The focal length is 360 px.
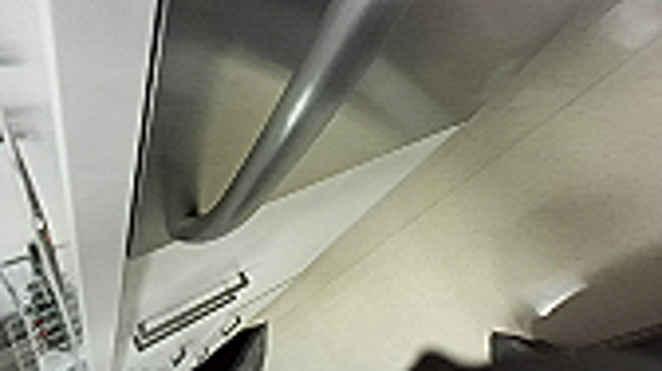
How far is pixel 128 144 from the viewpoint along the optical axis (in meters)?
0.19

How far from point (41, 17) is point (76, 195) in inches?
4.34

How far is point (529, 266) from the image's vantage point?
891 millimetres

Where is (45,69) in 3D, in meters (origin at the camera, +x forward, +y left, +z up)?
(0.148, 0.119, 0.049)

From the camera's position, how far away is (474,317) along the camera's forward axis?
3.449 ft

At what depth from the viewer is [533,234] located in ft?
2.84

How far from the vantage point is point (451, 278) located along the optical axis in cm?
107.5

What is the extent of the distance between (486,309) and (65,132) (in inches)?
42.90

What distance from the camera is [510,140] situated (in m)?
0.85

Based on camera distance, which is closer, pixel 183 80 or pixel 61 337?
pixel 183 80

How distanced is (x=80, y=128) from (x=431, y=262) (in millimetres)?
1076

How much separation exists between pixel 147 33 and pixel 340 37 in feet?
0.27

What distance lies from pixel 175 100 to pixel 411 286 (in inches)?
45.14

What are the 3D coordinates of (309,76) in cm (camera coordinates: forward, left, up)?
(14.6, 0.9, 4.5)

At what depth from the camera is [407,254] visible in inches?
46.46

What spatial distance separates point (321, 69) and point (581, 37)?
78.8cm

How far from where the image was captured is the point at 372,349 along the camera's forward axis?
4.797 feet

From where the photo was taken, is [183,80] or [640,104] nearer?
[183,80]

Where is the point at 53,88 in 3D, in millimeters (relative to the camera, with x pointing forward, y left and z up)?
(150, 117, 41)

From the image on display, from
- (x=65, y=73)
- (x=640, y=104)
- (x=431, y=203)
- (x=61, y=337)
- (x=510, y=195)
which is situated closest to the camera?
(x=65, y=73)

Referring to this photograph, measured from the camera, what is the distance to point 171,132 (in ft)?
0.66

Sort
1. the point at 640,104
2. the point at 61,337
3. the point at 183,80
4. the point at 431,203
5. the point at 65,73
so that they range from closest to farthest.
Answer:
the point at 65,73
the point at 183,80
the point at 640,104
the point at 431,203
the point at 61,337

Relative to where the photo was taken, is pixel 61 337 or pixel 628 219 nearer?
pixel 628 219
